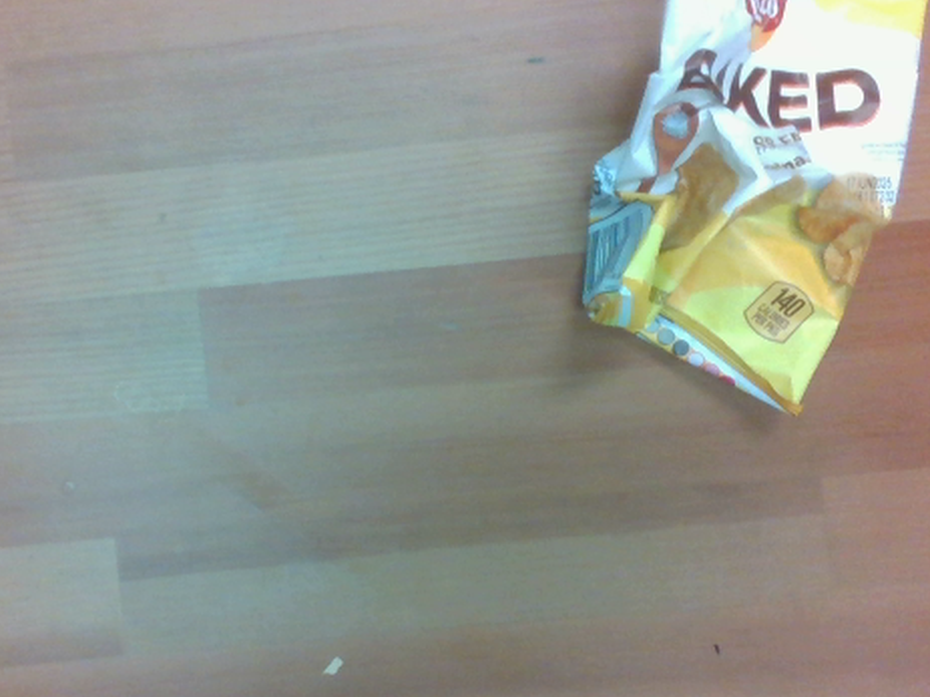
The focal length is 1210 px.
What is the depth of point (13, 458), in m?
0.436
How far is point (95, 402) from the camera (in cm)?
43.5
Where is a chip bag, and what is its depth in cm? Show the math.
Position in the image: (752, 173)
Edge pixels: (643, 96), (899, 187)
Size in pixels = sqrt((899 - 643)^2 + (187 - 96)^2) = 272 px
Physical size ≈ 8.9 cm
Depth = focal length * physical size / size in pixels = 1210 * 8.9 / 272 = 39.6 cm
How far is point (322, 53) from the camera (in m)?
0.434
